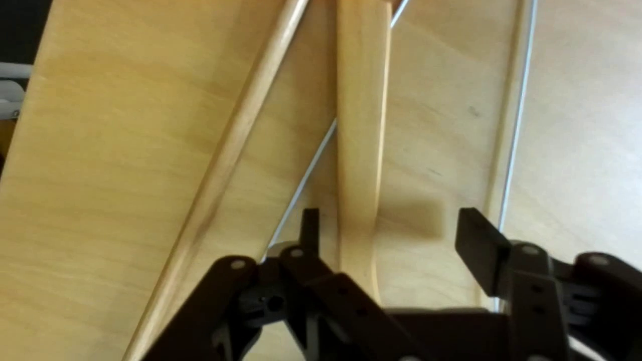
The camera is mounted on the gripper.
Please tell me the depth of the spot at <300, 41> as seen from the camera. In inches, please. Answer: It's 5.7 in away.
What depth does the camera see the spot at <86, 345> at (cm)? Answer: That's 17.7 cm.
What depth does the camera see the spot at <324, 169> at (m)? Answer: I'd say 0.159 m.
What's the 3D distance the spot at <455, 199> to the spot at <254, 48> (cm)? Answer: Just about 10.8 cm.
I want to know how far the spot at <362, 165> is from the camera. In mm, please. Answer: Around 156 mm.
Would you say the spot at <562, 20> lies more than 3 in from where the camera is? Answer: Yep.
